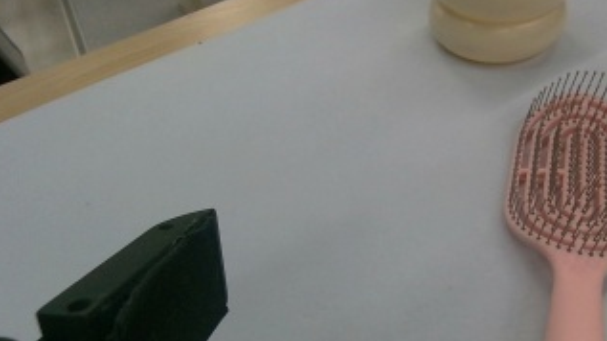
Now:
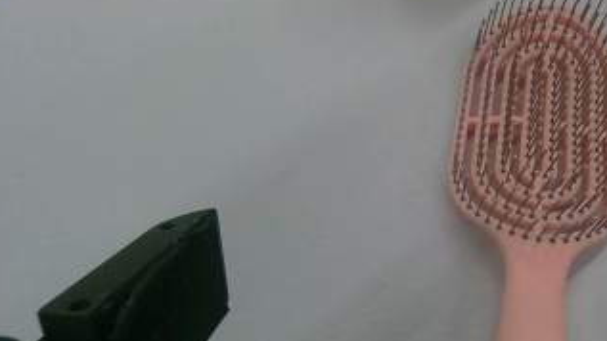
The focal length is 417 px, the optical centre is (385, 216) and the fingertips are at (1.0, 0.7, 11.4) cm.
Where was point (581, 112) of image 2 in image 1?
out of view
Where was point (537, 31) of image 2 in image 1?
[574, 111]
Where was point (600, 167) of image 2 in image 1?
out of view
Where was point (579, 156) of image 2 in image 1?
out of view
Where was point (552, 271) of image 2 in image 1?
[592, 276]
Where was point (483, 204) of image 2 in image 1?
[534, 227]
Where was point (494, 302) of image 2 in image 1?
[543, 305]
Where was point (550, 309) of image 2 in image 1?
[591, 305]
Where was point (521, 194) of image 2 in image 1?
[564, 221]
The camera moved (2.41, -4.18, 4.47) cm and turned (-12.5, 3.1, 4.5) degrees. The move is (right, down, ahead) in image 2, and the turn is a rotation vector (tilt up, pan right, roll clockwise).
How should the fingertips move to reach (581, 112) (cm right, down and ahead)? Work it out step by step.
Match in image 1: out of view, so can't triangulate
Depth by eye ≈ 18.2 cm
Right of the camera = (x - centre x) × depth / focal length = (581 - 385) × 18.2 / 417 = 8.6 cm
Down from the camera = (y - centre y) × depth / focal length = (112 - 216) × 18.2 / 417 = -4.5 cm
From the fingertips = (right, down, depth) - fingertips = (8.6, -4.5, 18.2) - (1.0, 0.7, 11.4) = (7.6, -5.2, 6.8) cm
Between the fingers? no
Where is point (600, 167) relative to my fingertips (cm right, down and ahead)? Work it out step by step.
Match in image 1: out of view, so can't triangulate
Depth by eye ≈ 17.0 cm
Right of the camera = (x - centre x) × depth / focal length = (600 - 385) × 17.0 / 417 = 8.8 cm
Down from the camera = (y - centre y) × depth / focal length = (167 - 216) × 17.0 / 417 = -2.0 cm
From the fingertips = (right, down, depth) - fingertips = (8.8, -2.0, 17.0) - (1.0, 0.7, 11.4) = (7.8, -2.7, 5.6) cm
Between the fingers? no
